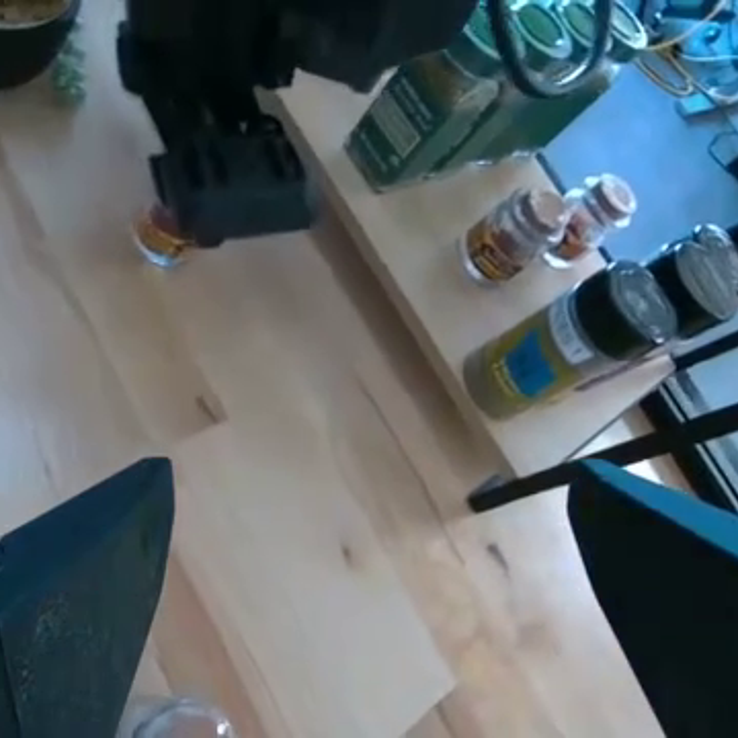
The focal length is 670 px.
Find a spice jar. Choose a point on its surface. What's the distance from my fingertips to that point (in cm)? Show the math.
Where the fingertips would meet: at (374, 483), depth ≈ 10.9 cm
Spice jar: at (511, 236), depth ≈ 38.6 cm
Forward = object depth − fingertip depth = 38.6 − 10.9 = 27.7 cm
Right of the fingertips ≈ 10.6 cm
Down from the fingertips ≈ -9.6 cm
Total distance = √(forward² + right² + down²) = √(27.7² + 10.6² + (-9.6)²) = 31.2 cm
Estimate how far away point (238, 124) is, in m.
0.259
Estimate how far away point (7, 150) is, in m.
0.355
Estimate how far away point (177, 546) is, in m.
0.312
